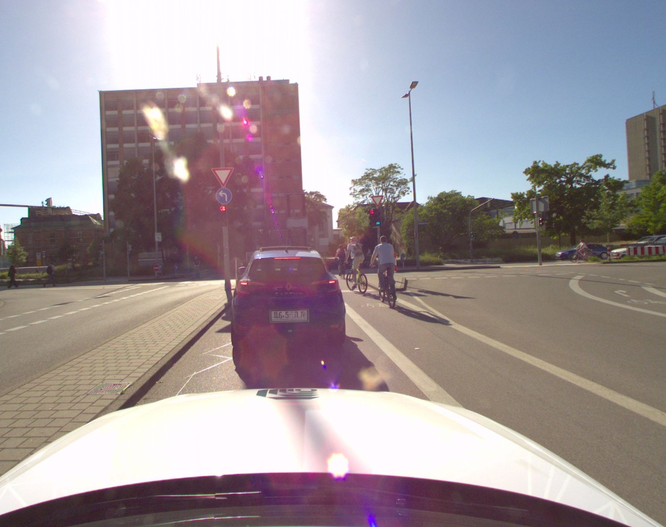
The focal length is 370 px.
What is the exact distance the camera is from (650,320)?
8336mm

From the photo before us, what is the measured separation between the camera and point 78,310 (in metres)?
10.3

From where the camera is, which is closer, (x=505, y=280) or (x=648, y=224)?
(x=505, y=280)

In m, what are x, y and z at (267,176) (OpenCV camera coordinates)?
(-14.47, -18.56, 77.92)

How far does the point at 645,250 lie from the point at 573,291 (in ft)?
59.9

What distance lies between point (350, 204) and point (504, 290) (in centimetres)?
6053

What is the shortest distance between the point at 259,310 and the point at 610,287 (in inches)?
504

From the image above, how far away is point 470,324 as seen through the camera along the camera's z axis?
25.8ft

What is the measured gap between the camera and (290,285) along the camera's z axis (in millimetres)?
5378

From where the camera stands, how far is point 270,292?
540cm

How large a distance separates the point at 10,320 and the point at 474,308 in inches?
473

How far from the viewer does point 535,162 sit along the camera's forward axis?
49028 mm

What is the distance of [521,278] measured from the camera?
1623cm

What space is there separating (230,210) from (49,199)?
2931cm

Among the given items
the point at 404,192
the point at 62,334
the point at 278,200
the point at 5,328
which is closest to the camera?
the point at 62,334

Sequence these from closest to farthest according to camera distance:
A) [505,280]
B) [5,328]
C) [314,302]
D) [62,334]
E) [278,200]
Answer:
1. [314,302]
2. [62,334]
3. [5,328]
4. [505,280]
5. [278,200]

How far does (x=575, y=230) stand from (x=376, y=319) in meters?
53.6

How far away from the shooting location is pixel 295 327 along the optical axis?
17.6ft

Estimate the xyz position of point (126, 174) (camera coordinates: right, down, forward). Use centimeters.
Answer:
(-2850, -1199, 4691)

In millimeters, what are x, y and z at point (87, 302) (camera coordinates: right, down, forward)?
(-9073, 1417, 12539)

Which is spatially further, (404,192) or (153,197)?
(404,192)

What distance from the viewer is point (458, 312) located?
925 cm

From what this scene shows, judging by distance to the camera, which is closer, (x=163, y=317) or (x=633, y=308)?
(x=163, y=317)
